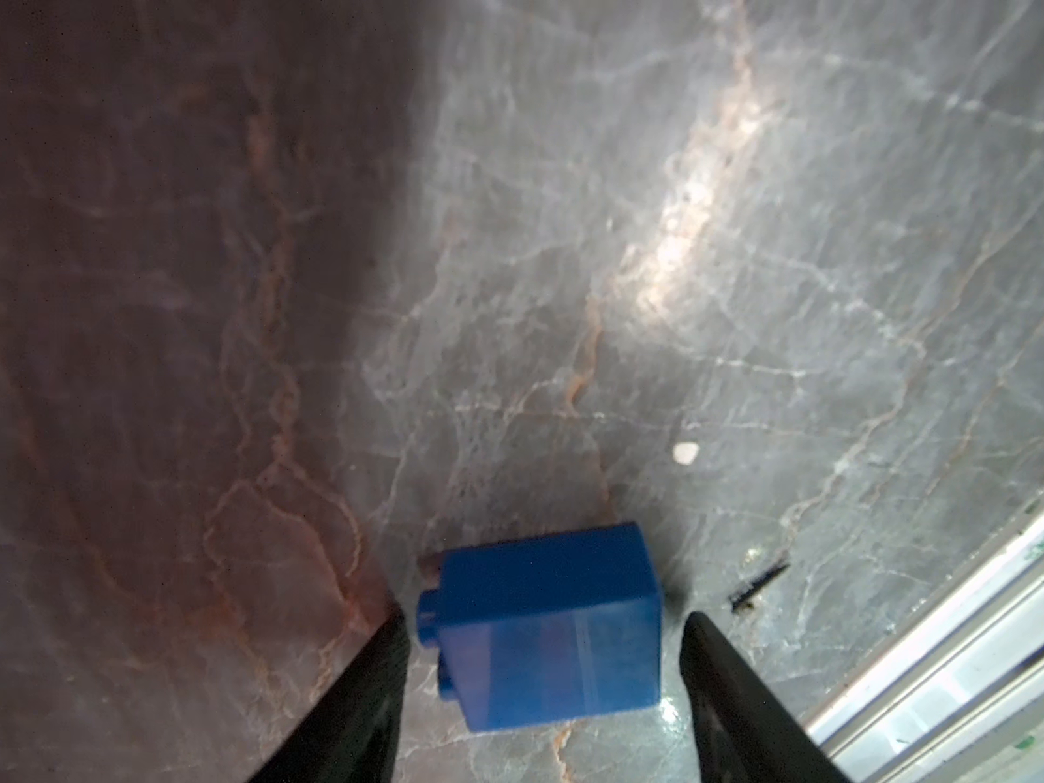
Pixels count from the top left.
(1) Work out how far the blue lego located at (544, 630) is from the camera's viewpoint. (Unit: cm)
Solution: About 7.4 cm
(2) Can you estimate how far the aluminium rail located at (1009, 576) is from the blue lego located at (544, 630) (cm)?
Solution: About 11.1 cm
(3) In the real world, how wide is the blue lego located at (544, 630) (cm)?
Solution: About 3.9 cm
(4) How far back from the lens is the aluminium rail located at (1009, 576) (cm)?
Solution: About 10.2 cm
